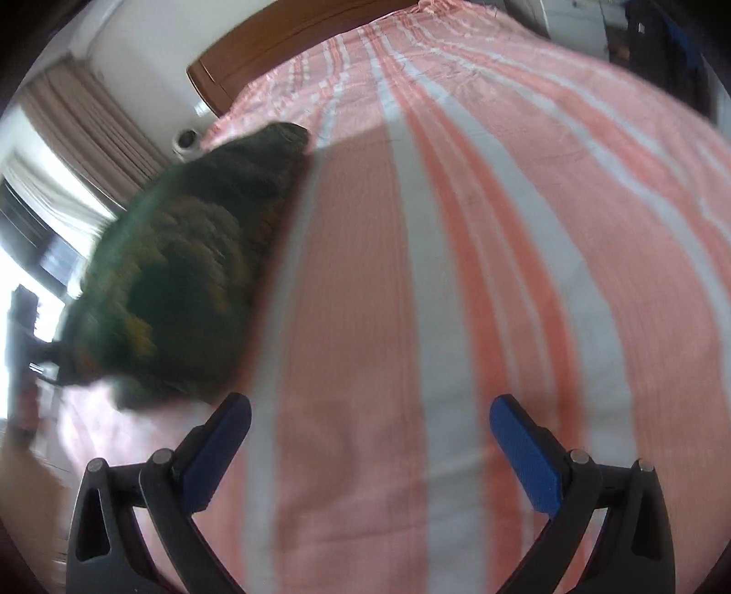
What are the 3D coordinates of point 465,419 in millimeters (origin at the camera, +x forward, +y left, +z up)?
(109, -41, -44)

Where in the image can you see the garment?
(182, 283)

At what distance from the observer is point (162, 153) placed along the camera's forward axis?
162.7 centimetres

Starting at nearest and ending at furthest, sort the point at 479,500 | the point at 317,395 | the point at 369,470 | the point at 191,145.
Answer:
the point at 479,500, the point at 369,470, the point at 317,395, the point at 191,145

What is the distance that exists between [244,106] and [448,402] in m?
1.585

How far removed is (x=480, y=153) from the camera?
0.640ft

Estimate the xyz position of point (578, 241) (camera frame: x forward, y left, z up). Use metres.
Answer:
(0.123, -0.119, 0.042)

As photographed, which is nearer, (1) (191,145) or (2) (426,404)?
(2) (426,404)

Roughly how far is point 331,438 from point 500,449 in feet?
0.252

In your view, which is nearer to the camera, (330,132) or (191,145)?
(330,132)

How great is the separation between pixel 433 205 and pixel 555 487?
7.03 inches

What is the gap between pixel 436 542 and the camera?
83mm

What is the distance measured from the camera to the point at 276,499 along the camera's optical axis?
0.385 feet

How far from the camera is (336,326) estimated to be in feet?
0.527

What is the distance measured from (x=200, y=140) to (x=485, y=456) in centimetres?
238.0

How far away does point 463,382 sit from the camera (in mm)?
118

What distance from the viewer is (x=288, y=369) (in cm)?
15.9

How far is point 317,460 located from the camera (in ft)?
0.398
